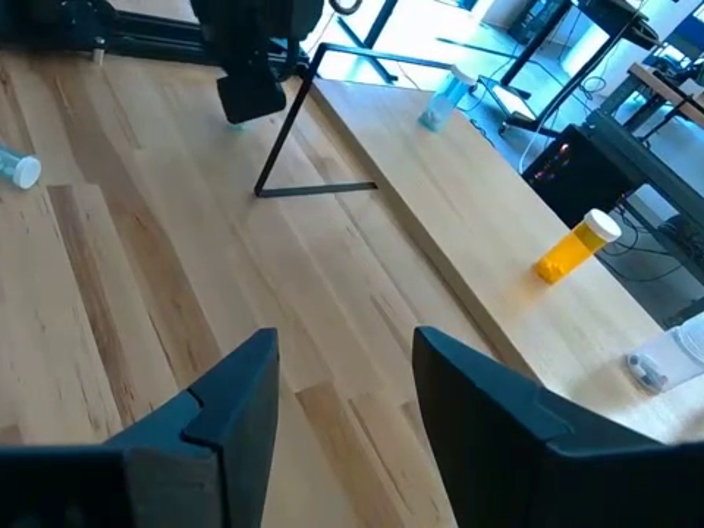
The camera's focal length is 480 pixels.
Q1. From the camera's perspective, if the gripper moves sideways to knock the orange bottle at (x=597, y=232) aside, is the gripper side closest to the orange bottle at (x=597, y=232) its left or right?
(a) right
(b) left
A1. a

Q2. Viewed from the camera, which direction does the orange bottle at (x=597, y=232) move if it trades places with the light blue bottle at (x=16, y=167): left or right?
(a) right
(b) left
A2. b

